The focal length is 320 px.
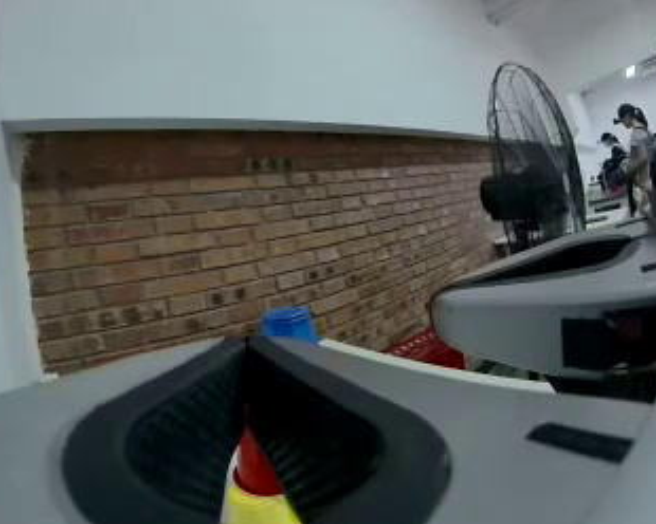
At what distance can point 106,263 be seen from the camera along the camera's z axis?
2.375 ft

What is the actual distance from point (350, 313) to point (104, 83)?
113.9 cm

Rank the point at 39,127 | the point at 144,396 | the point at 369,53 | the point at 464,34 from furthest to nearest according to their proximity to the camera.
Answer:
the point at 464,34
the point at 369,53
the point at 39,127
the point at 144,396

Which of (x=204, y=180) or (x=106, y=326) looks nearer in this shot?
(x=106, y=326)

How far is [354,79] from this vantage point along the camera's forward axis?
3.842 feet

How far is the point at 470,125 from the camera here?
185.1 cm

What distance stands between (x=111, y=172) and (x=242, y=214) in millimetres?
431

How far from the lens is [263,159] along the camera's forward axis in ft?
3.45

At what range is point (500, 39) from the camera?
2.78m

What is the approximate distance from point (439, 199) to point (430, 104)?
0.51 m

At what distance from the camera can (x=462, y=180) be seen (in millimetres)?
1982

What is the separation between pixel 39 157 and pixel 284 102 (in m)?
0.77

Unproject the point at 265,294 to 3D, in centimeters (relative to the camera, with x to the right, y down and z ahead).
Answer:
(-19.8, 11.0, 104.3)

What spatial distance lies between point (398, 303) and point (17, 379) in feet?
4.47

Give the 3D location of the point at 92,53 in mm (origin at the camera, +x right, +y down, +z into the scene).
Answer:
(-580, -511, 538)

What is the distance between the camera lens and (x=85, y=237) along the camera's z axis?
685 millimetres

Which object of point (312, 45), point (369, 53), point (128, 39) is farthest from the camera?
point (369, 53)

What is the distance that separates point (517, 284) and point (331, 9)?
4.849 feet

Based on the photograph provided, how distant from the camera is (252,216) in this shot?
101.9cm

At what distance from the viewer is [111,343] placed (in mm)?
732

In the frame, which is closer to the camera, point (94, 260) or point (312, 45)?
point (94, 260)

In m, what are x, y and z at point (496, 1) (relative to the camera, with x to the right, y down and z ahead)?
(2.044, -2.649, 2.708)

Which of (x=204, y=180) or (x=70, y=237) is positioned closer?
(x=70, y=237)
